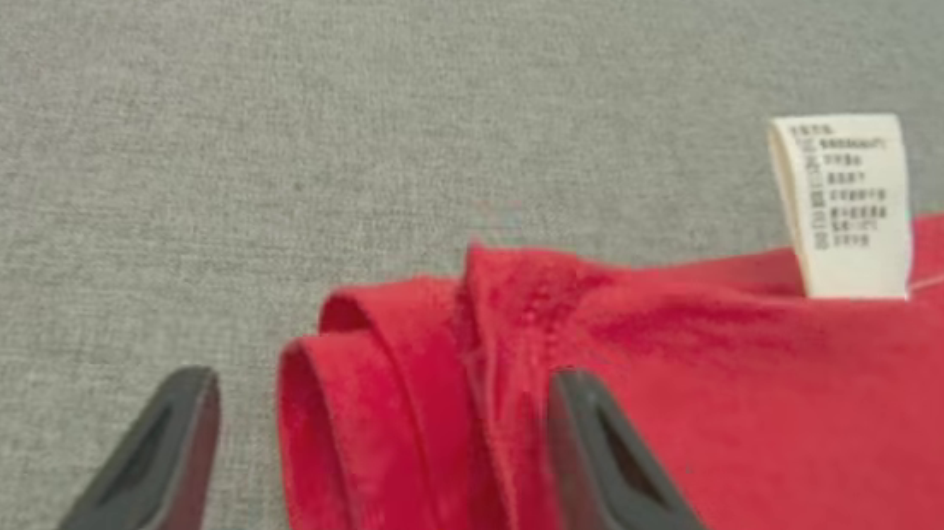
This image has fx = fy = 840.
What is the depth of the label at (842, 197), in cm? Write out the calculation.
Real span ≈ 3.0 cm
Opposite edges: (835, 115), (851, 297)
Span in pixels = sqrt((851 - 835)^2 + (297 - 115)^2) = 183 px
Depth = focal length * real span / span in pixels = 840 * 3.0 / 183 = 13.8 cm
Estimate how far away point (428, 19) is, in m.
0.225
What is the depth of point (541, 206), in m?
0.178
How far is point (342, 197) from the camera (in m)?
0.173
